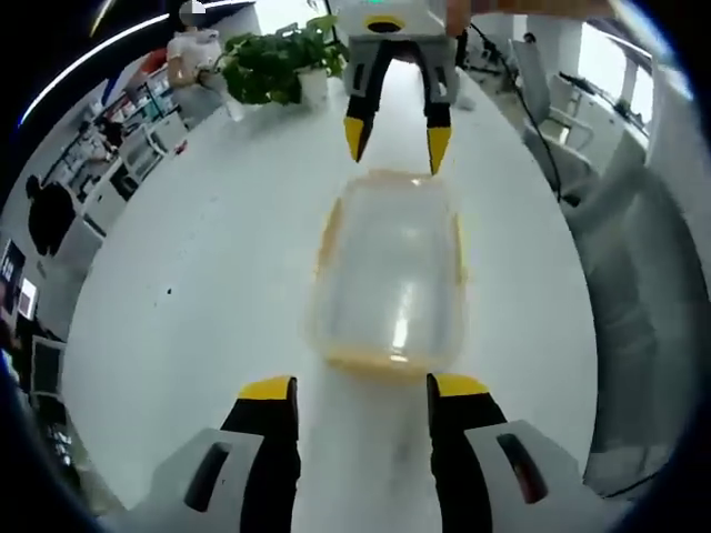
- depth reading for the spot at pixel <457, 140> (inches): 15
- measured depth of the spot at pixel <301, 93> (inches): 18
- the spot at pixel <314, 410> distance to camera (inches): 7
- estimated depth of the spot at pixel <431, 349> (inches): 8
